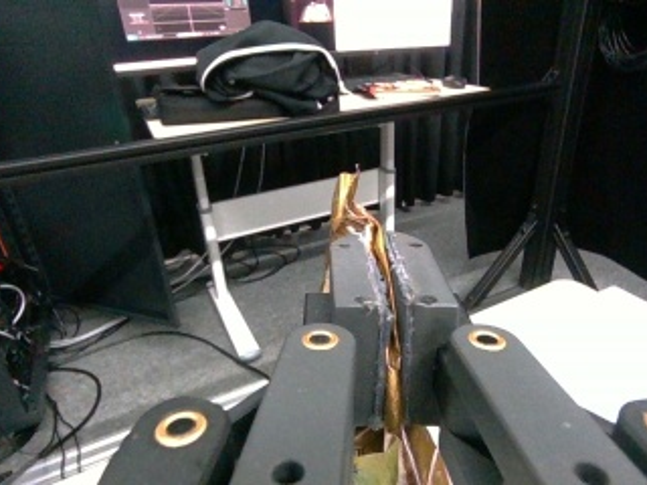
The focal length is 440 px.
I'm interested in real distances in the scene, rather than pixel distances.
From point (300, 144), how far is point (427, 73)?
58.0 centimetres

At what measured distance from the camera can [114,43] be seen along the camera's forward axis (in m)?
1.210

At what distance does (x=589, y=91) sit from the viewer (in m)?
1.337

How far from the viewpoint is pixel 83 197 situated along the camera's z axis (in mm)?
1276

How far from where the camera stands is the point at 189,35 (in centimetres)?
127.7

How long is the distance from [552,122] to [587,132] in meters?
0.135

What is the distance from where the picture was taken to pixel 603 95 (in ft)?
4.263

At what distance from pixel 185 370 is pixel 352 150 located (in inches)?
42.47

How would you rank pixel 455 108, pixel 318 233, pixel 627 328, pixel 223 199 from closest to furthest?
pixel 627 328 → pixel 455 108 → pixel 223 199 → pixel 318 233

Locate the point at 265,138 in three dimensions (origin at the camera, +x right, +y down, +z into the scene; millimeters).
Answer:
(-127, -231, 978)

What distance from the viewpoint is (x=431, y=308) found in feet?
0.256

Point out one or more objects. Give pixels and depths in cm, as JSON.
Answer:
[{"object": "dark garment", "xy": [263, 65], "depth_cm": 101.4}]

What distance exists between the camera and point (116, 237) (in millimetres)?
1304

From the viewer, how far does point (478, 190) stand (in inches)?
56.98

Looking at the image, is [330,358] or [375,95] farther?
[375,95]

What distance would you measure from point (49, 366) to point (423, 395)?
5.563ft

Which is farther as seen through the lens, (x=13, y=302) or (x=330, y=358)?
(x=13, y=302)

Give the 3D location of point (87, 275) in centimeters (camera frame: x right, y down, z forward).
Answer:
(-77.6, 11.1, 146.1)
